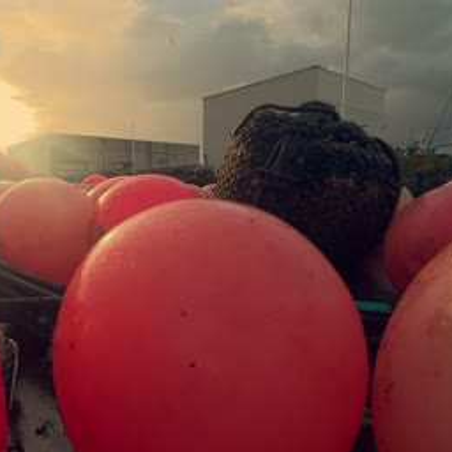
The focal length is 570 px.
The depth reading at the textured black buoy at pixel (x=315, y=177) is 1.8 m.
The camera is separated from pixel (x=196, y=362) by 1.1 m.
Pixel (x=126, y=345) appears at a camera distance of 1.2 m.
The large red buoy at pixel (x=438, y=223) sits 1.8 m from the camera.
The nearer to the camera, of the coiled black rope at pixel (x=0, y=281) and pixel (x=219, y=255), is pixel (x=219, y=255).
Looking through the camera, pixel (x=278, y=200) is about 1.9 m away.
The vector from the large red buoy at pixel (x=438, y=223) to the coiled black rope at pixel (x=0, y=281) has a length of 1.4 m.
